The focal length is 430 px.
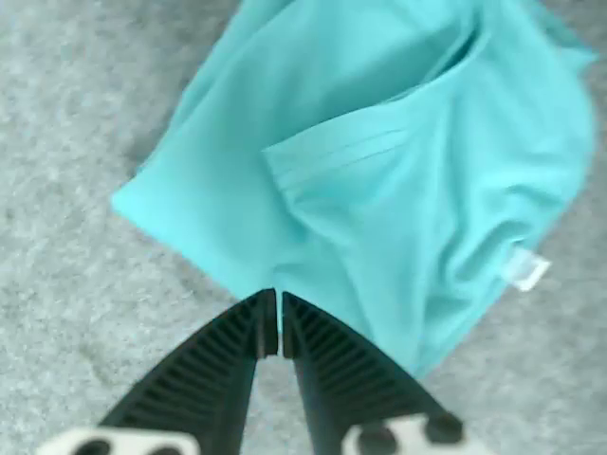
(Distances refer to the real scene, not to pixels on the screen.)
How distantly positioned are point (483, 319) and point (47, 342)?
216mm

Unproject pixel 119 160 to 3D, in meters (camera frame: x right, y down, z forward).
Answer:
(-0.082, -0.031, 0.195)

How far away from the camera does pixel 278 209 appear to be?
19.3 cm

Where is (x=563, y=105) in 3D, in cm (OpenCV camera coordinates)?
(10.9, -5.1, 17.9)

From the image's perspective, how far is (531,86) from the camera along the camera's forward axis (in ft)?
0.583

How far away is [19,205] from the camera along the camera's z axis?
0.203m

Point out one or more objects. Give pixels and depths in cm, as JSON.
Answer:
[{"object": "rumpled teal cotton shirt", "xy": [380, 171], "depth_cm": 18.7}]

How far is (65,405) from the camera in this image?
8.95 inches

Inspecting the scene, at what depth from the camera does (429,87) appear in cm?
17.5

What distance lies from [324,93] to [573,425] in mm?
203

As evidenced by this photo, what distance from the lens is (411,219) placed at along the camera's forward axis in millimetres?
193

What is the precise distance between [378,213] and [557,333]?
0.103 meters

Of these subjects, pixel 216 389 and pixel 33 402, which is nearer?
pixel 216 389

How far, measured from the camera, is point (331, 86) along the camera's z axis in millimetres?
182

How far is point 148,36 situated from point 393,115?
4.28 inches

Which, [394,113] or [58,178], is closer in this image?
[394,113]

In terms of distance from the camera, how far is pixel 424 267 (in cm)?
19.8

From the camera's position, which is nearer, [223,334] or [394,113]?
[223,334]
